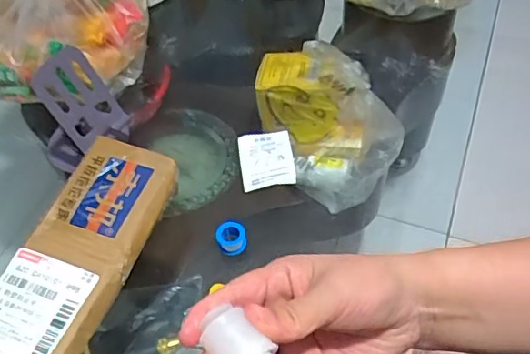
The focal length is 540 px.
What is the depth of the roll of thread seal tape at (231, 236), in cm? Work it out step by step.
Opposite edges: (231, 220), (231, 257)
Real span ~ 3.1 cm
Apparent span = 257 - 220 = 37 px
Depth = focal length * real span / apparent span = 540 * 3.1 / 37 = 45.2 cm
